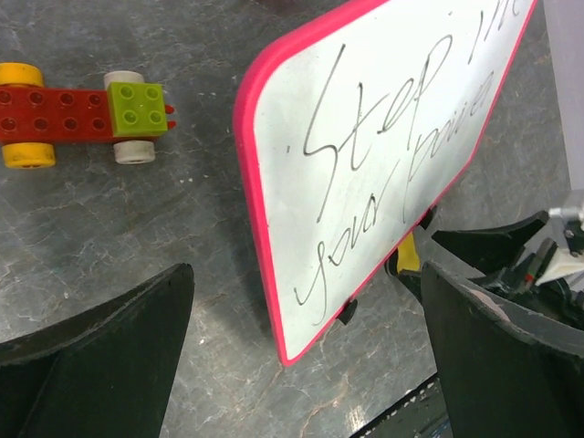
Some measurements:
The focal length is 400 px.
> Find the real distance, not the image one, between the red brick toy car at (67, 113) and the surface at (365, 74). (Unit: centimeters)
19.0 cm
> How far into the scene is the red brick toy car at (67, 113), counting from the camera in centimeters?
25.6 cm
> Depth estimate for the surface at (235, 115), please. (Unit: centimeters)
13.8 cm
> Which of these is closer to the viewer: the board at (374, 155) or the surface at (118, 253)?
The board at (374, 155)
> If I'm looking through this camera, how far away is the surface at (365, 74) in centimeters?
18.5 cm
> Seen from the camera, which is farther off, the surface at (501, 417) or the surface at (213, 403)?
The surface at (213, 403)
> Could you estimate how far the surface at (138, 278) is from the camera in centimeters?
30.3 cm
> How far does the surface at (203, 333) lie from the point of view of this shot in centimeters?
32.7 cm
